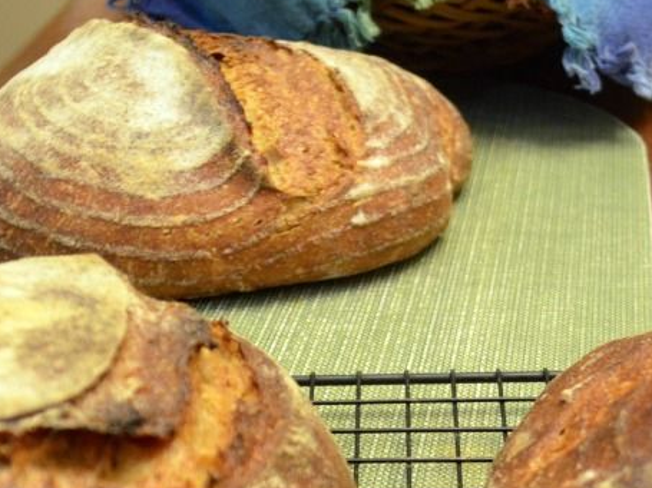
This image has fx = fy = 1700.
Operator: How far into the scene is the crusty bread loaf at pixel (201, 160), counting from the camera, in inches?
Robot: I'd estimate 27.1 inches.
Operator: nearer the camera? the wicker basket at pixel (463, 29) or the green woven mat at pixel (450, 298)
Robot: It looks like the green woven mat is nearer.
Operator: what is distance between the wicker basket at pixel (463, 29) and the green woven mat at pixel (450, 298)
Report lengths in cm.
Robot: Looks like 20.3 centimeters.
